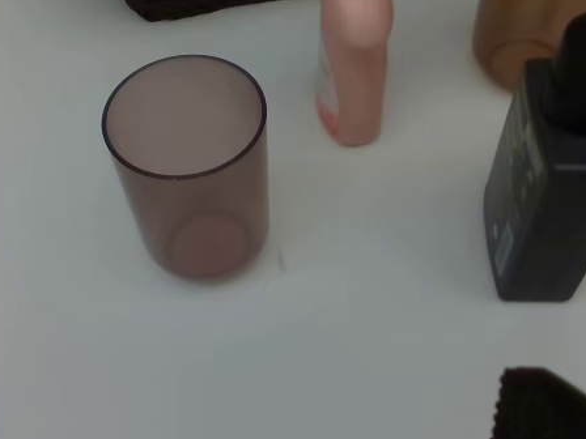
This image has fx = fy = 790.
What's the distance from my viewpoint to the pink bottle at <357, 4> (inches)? Roughly 14.7 in from the viewpoint.
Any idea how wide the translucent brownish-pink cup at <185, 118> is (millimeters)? 66 mm, roughly.
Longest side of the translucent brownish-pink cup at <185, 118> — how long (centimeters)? That's around 11.0 cm.
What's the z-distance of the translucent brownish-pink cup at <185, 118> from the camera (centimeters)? Somewhere near 38.2 cm.
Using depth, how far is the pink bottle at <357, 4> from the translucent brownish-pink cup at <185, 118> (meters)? I'd say 0.097 m.
